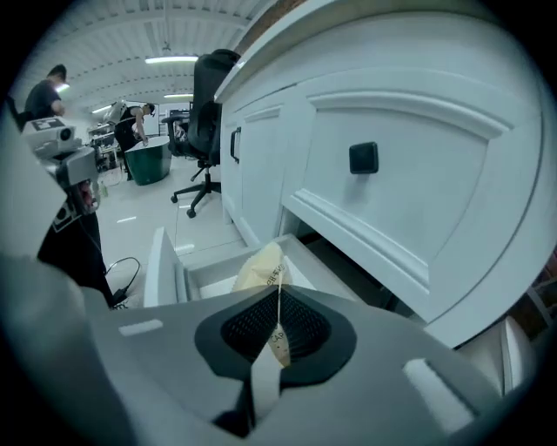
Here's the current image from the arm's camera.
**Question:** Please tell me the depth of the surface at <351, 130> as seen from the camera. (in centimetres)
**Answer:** 11.7 cm

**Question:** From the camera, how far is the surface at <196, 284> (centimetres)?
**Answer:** 20.2 cm

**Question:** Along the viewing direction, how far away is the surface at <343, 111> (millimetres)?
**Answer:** 116 mm

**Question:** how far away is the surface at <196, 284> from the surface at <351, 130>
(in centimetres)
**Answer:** 32.7 cm

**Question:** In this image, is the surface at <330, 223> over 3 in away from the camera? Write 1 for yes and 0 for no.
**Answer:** 1

